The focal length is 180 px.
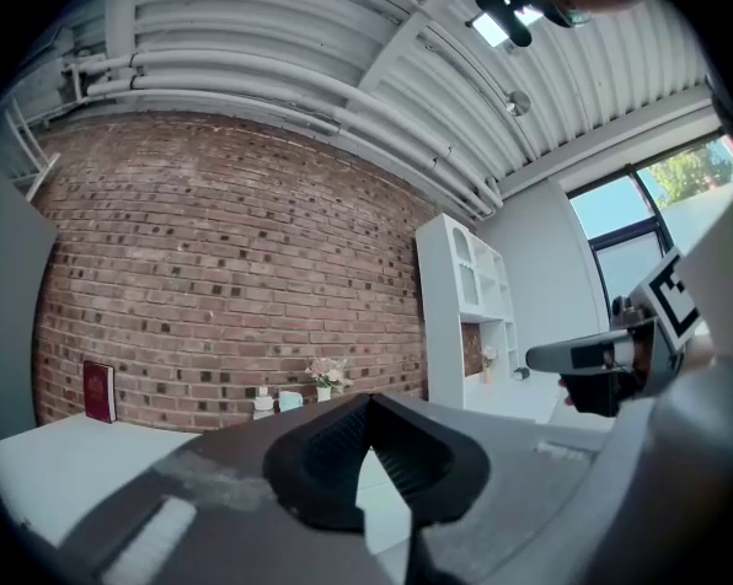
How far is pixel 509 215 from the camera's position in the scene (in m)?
1.682

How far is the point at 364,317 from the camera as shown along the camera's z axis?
96.9cm

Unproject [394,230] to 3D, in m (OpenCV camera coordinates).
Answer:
(0.194, -0.438, 1.261)

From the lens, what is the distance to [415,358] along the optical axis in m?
1.078

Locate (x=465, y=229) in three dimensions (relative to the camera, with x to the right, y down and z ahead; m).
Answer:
(0.692, -0.449, 1.179)

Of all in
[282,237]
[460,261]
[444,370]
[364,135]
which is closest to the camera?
[282,237]

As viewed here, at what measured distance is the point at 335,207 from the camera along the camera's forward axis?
1.047m

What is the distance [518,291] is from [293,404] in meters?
2.013

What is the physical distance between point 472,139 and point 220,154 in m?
2.017

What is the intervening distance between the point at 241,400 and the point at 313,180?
1206mm

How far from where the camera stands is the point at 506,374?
3.708 ft

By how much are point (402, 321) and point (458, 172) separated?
1461 millimetres

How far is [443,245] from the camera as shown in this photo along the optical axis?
1051 millimetres

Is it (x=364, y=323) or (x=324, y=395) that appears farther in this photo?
(x=364, y=323)

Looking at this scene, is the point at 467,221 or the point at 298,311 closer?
the point at 298,311

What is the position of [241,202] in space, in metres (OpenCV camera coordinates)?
(-0.614, -0.452, 0.767)

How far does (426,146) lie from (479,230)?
1256 mm

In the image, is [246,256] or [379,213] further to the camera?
[379,213]

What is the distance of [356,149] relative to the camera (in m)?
1.237

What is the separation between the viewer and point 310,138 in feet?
3.591

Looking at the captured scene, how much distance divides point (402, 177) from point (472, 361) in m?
1.702

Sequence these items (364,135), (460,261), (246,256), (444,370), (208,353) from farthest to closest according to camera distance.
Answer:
(364,135), (460,261), (444,370), (246,256), (208,353)

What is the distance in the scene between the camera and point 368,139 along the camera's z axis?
115.6cm
